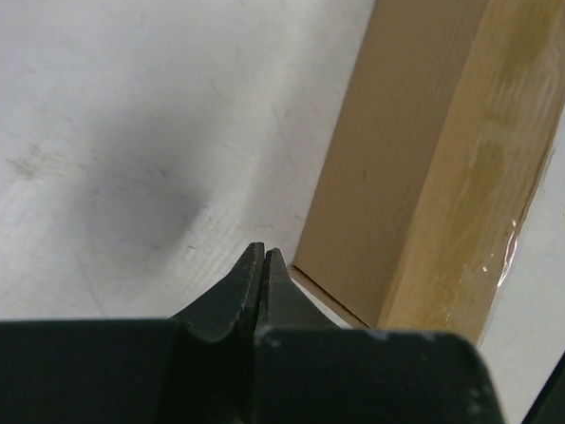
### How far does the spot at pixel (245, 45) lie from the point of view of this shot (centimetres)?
19.4 centimetres

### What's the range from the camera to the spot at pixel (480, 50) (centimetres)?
14.2 centimetres

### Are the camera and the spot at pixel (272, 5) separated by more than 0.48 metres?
no

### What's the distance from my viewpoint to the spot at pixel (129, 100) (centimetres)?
17.6 centimetres

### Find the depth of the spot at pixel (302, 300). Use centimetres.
9.0 centimetres

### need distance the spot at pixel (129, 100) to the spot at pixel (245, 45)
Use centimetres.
6.6 centimetres

